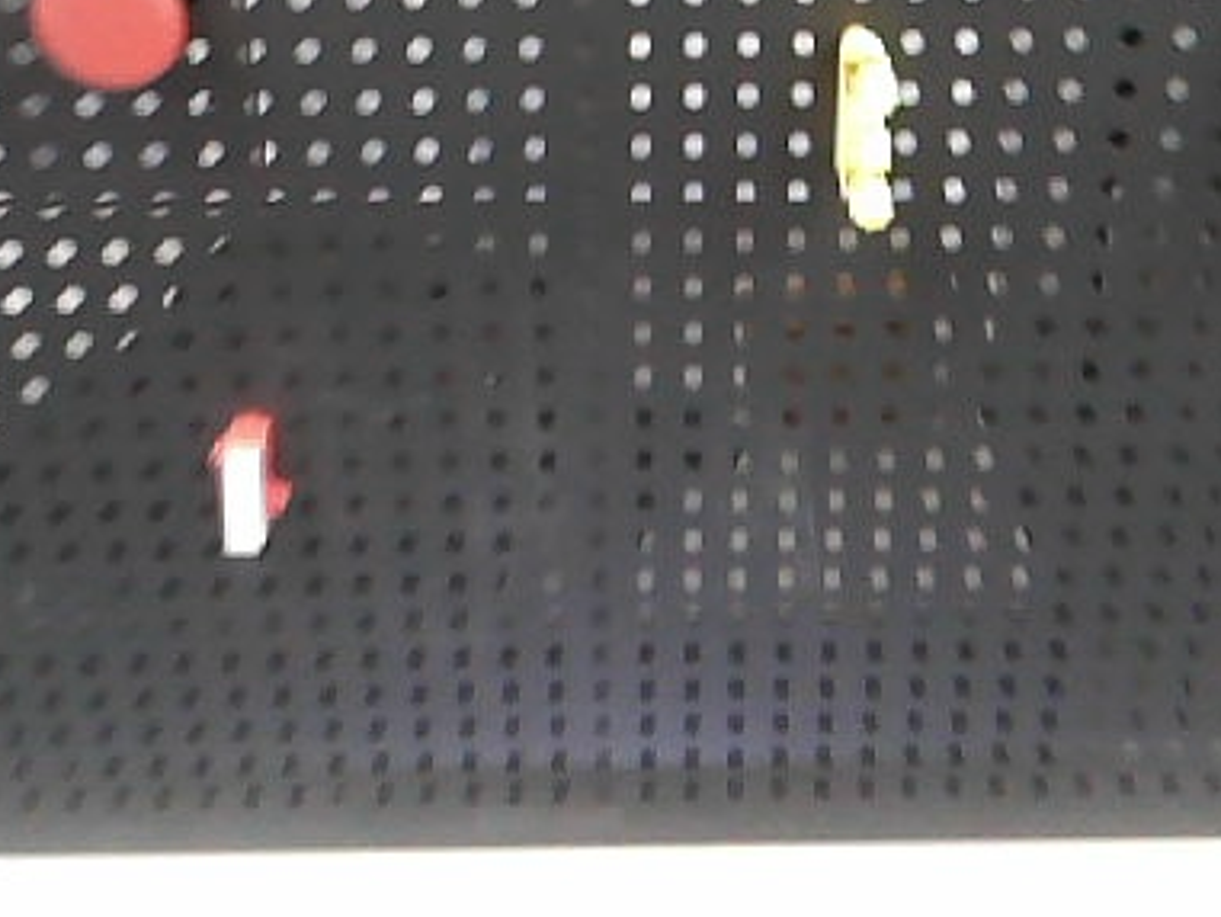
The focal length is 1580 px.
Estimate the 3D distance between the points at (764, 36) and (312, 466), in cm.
20.4
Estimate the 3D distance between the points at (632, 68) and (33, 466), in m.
0.239
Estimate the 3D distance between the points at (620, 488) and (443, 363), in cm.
7.4
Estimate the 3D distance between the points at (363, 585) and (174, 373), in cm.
9.9
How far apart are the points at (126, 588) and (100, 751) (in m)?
0.077
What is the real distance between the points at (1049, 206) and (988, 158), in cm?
2.5
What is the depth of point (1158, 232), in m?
0.486
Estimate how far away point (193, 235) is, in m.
0.478
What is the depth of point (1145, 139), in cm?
47.4
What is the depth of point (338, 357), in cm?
49.9
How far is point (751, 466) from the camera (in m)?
0.520
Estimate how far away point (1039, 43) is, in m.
0.458
